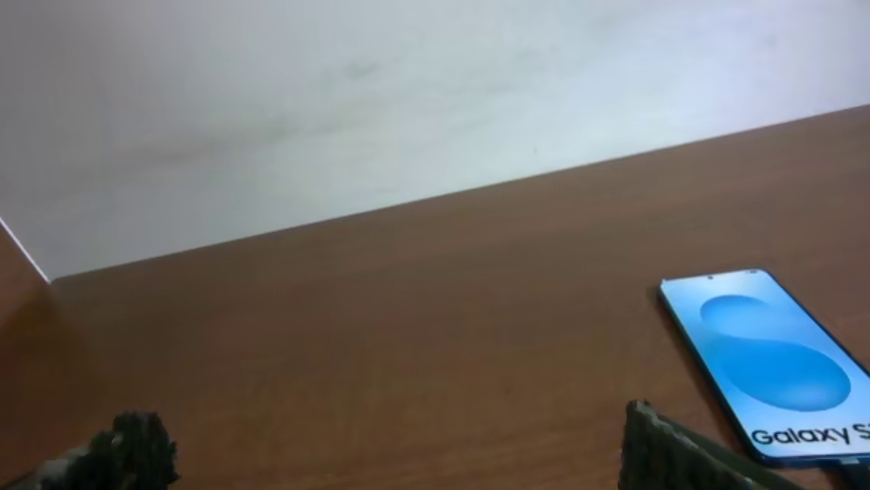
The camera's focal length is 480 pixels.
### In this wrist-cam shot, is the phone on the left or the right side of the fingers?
right

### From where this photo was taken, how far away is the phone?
around 10.6in

